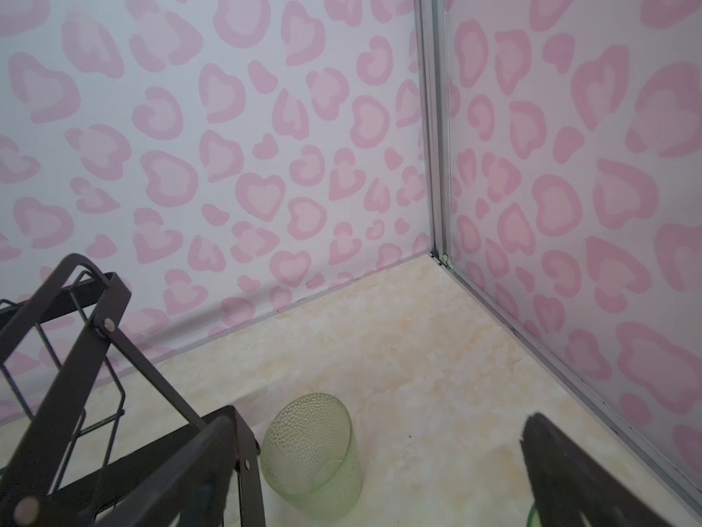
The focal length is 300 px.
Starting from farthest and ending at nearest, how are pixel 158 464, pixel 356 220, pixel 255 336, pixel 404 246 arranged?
pixel 404 246
pixel 356 220
pixel 255 336
pixel 158 464

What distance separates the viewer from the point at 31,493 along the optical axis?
0.11m

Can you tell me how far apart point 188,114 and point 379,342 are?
1.284 feet

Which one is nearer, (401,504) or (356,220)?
(401,504)

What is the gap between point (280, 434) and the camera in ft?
0.90

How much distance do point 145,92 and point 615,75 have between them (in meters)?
0.51

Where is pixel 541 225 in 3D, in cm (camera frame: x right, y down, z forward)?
(24.9, -4.5, 36.3)

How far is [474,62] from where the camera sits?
15.07 inches

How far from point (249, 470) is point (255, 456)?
31 millimetres

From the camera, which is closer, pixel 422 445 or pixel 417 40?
pixel 422 445

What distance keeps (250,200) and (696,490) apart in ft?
2.04

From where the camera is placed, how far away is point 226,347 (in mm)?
503

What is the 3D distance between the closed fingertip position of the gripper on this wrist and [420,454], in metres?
0.26

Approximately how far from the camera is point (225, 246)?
501 mm

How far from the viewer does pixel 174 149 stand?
424 mm

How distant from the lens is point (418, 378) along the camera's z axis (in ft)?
1.23

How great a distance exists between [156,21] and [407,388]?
0.51m

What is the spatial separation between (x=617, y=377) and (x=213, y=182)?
1.908ft

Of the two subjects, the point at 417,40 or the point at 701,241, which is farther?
the point at 417,40

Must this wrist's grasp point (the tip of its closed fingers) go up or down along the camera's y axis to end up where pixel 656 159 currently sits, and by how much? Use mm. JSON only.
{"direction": "up", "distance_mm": 133}

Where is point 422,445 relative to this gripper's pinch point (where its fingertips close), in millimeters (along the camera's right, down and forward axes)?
(71, 134, 218)

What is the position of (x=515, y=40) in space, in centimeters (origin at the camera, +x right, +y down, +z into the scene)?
(18.5, -23.4, 31.5)

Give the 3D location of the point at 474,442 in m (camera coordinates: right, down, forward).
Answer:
(0.132, 0.178, 0.300)

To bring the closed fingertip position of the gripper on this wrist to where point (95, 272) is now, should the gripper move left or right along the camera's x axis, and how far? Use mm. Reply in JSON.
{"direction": "left", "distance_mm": 167}

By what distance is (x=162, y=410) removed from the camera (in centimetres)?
43.5

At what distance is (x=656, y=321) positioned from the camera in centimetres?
26.1

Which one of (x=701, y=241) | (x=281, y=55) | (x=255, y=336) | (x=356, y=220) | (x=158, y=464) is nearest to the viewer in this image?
(x=701, y=241)
